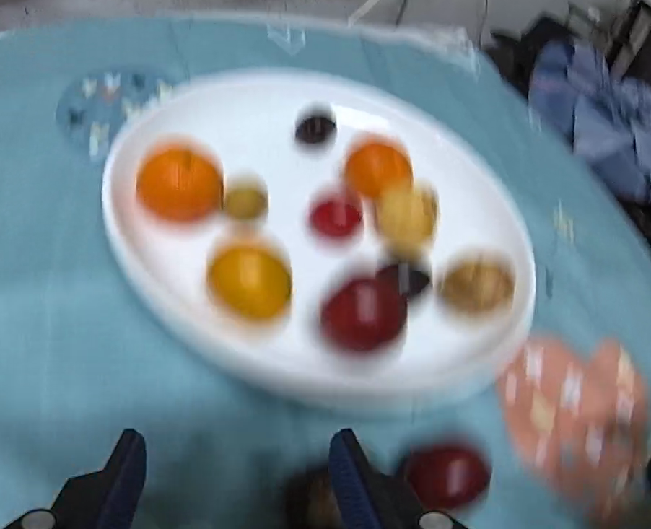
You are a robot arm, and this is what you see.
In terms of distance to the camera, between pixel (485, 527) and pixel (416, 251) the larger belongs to pixel (416, 251).
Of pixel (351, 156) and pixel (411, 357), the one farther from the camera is pixel (351, 156).
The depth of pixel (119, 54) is 0.33 m.
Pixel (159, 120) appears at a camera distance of 0.25 m.
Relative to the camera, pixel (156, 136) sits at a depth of 0.25 m.
